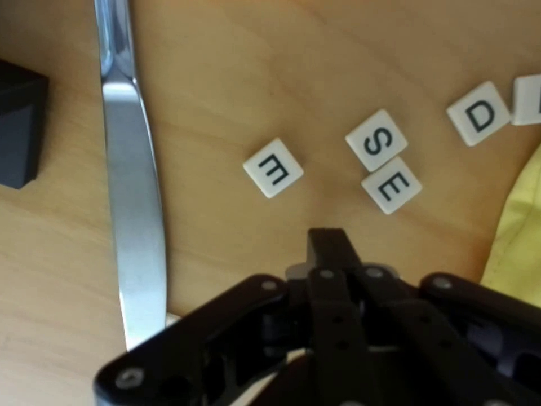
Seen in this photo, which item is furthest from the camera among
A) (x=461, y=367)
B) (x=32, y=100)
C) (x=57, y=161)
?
(x=57, y=161)

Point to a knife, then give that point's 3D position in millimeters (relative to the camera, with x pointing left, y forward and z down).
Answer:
(134, 209), at (56, 170, 3)

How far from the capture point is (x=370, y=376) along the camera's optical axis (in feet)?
0.254

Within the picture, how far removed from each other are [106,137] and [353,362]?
0.126 meters

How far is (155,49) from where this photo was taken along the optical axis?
153mm

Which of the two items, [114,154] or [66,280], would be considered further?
[66,280]

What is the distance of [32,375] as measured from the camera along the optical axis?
0.198 meters

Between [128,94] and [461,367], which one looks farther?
[128,94]

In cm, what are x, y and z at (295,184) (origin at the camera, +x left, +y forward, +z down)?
(-1.0, 17.3, -0.8)

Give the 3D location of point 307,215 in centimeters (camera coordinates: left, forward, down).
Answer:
(-1.6, 17.8, 0.5)

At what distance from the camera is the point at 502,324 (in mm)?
106

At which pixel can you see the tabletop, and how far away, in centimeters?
[207,101], 16.1 centimeters

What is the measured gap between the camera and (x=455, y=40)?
15.8 cm

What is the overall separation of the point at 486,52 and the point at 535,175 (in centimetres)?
5.4

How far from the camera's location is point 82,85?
0.156m

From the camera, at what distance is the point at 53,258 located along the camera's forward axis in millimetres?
179

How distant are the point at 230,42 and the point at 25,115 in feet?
0.259

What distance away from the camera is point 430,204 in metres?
0.179

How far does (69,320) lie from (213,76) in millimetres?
130
